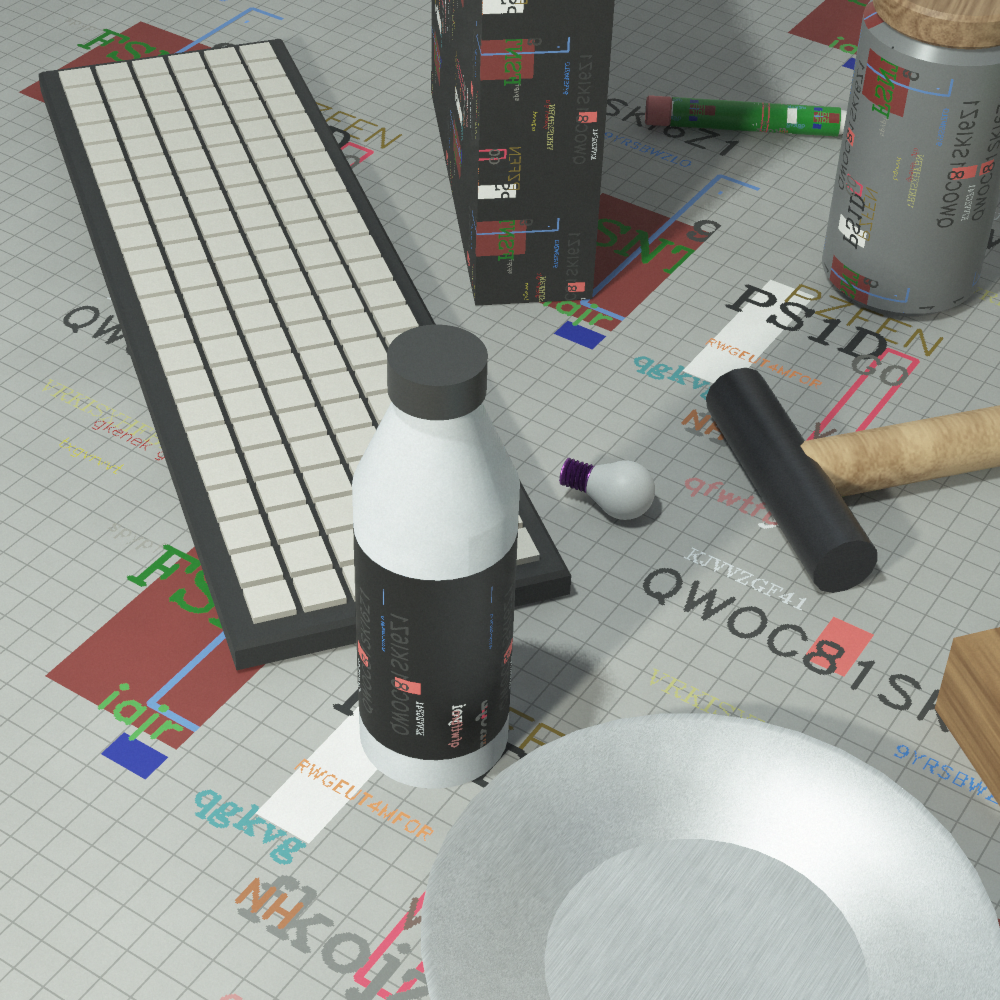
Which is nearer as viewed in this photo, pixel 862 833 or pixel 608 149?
pixel 862 833

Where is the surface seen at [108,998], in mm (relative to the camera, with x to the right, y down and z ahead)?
(-122, 155, 593)

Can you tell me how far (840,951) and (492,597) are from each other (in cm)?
15.8

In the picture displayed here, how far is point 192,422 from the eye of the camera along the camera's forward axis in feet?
2.546

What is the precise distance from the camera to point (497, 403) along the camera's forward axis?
0.818 m

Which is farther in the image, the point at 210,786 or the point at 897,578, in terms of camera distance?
the point at 897,578

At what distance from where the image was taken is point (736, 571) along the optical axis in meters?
0.745

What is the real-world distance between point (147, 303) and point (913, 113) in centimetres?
33.8

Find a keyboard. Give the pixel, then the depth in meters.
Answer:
[251, 323], 0.827 meters

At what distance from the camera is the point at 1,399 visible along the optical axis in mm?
810

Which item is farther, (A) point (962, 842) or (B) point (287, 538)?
(B) point (287, 538)

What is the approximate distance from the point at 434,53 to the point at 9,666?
1.410 ft

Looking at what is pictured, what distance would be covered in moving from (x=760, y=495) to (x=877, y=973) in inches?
8.82

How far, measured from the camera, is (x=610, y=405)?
81.9 cm

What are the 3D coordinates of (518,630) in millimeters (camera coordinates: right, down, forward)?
(7, 49, 717)

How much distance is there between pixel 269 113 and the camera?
0.965m

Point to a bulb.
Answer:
(612, 486)

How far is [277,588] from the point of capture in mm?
706

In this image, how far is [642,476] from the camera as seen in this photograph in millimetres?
752
